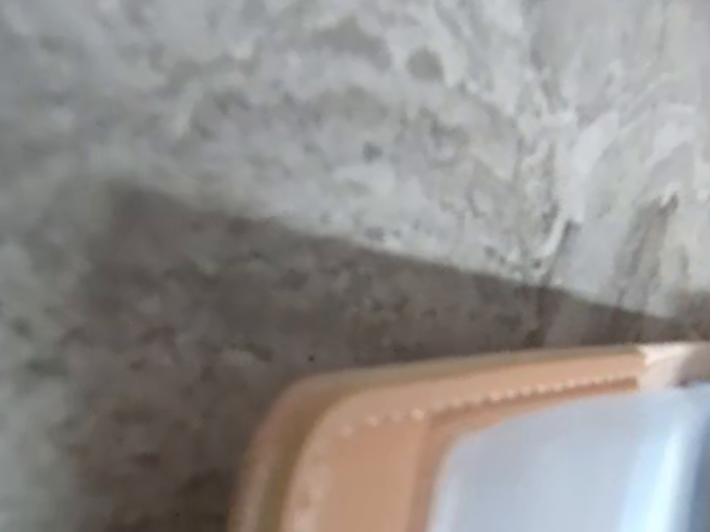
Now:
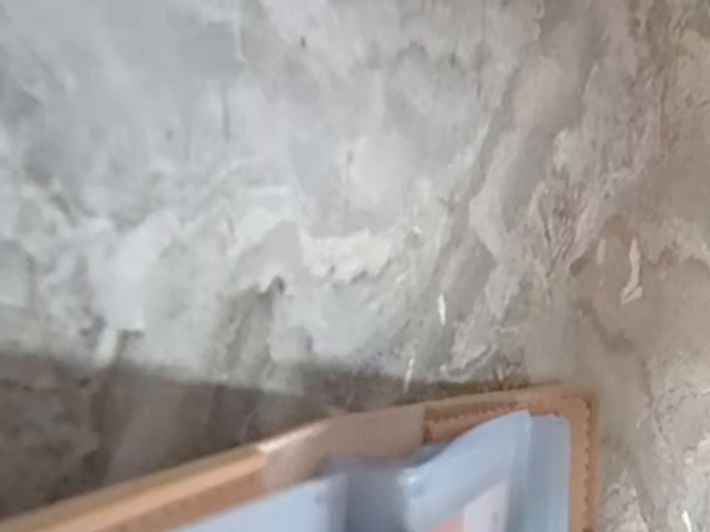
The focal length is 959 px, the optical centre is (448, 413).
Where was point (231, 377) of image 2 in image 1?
[629, 284]
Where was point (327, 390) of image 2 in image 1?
[691, 314]
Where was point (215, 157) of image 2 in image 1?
[650, 67]
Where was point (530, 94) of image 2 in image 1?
out of view
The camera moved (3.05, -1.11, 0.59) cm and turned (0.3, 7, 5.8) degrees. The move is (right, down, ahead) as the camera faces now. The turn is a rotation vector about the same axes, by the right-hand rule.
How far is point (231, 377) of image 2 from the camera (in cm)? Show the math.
Match in image 1: (629, 284)
Lens distortion: small, but non-square pixels can throw off triangulation
Estimated depth ≈ 10.8 cm
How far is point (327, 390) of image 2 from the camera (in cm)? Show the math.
Match in image 1: (691, 314)
Lens distortion: small
Without the rotation = (691, 314) rotated by (-0.3, -7, -5.8) degrees = (559, 304)
Disparity in x = 559 − 327 = 232 px
Pixels from centre = 559 − 448 = 111 px
Depth = (focal length × move right − pixels from centre × move ahead) ÷ disparity = (959 × 3.05 − 111 × 0.59) ÷ 232 = (2924.95 − 65.49) ÷ 232 = 2859.46 ÷ 232 = 12.3 cm
